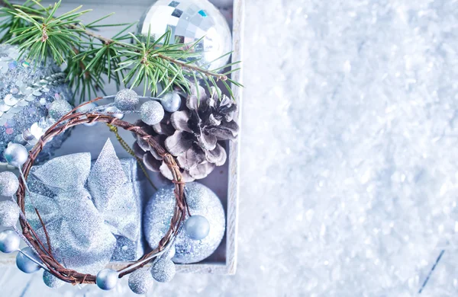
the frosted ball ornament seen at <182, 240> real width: 6.0cm
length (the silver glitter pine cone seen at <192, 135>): 7.5cm
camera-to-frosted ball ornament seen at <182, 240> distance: 48.0cm
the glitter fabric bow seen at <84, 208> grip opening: 7.7cm
